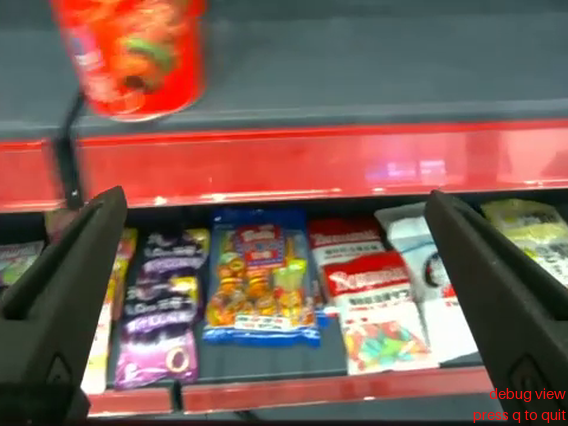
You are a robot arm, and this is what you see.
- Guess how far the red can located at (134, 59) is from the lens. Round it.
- ~18 cm
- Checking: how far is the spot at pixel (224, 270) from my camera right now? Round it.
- ~58 cm
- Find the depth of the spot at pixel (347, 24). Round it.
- ~30 cm
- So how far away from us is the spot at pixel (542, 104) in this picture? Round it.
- ~23 cm
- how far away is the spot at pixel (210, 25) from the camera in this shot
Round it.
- ~29 cm
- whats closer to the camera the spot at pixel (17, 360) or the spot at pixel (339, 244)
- the spot at pixel (17, 360)
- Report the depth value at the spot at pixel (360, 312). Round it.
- ~55 cm
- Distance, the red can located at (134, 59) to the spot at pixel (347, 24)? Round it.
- ~18 cm
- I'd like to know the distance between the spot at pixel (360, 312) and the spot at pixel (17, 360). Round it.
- ~53 cm
